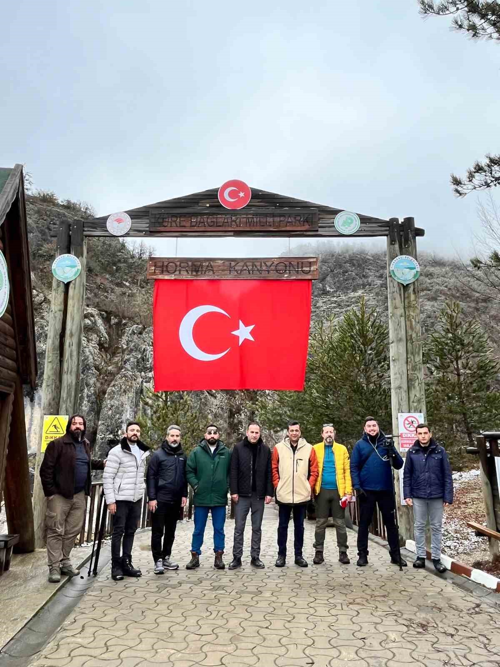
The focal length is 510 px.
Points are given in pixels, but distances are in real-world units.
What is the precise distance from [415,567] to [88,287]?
3620 centimetres

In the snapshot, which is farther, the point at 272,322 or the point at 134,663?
the point at 272,322

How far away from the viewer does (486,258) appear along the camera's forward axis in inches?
449

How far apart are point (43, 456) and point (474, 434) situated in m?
18.1

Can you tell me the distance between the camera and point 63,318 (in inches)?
327

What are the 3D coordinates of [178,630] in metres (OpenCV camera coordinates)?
(-0.57, 2.38, 4.10)

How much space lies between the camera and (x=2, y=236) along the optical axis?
607 cm

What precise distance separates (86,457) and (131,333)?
28.0 meters

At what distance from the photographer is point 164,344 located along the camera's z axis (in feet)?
26.5

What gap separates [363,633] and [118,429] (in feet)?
89.8

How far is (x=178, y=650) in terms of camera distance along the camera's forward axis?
3.67 metres

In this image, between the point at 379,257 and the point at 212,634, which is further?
the point at 379,257

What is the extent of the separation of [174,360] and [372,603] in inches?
177

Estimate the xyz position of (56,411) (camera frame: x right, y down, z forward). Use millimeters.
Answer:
(-2980, 1206, 7895)

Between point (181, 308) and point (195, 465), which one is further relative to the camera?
point (181, 308)

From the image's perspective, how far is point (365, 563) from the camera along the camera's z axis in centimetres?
670

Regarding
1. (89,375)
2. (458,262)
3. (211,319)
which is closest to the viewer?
(211,319)

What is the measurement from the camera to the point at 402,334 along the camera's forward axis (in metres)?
8.30

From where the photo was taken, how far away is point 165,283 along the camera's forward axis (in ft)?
27.2

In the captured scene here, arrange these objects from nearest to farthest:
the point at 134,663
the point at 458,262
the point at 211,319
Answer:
the point at 134,663, the point at 211,319, the point at 458,262

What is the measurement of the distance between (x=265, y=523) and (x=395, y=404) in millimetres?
8455

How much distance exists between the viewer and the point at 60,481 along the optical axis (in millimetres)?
5773

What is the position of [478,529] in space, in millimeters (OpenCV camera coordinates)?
(2921, 2501, 6539)
